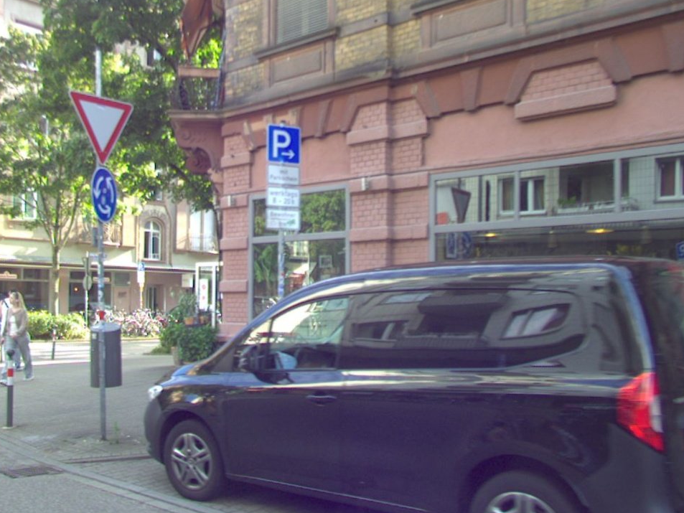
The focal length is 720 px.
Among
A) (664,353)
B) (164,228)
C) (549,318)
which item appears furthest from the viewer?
(164,228)

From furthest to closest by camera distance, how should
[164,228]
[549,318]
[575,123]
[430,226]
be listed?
[164,228], [430,226], [575,123], [549,318]

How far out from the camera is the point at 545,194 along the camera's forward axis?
554 inches

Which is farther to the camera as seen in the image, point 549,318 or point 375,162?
point 375,162

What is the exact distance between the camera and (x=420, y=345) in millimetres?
4367

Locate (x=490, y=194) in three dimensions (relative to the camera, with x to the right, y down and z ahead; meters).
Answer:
(2.84, -1.15, 14.38)

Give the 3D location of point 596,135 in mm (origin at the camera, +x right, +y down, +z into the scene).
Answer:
(2891, -1345, 8706)

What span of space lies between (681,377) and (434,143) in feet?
21.4

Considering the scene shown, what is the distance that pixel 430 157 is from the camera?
9.97 m

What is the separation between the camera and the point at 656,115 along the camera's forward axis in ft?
27.3

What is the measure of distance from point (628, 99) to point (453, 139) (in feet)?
6.99

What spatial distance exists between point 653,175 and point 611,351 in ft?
35.1

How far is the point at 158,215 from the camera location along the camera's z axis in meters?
38.3

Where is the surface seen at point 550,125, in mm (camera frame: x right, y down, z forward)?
(2470, -1521, 9044)

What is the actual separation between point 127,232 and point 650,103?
103 ft

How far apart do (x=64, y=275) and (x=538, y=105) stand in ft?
95.0

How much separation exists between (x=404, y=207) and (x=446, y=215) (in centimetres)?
57

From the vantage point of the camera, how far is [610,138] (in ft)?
27.9

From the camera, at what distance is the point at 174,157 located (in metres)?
22.4

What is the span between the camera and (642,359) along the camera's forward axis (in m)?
3.73

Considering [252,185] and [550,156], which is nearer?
[550,156]

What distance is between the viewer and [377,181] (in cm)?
1020

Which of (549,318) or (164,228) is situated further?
(164,228)
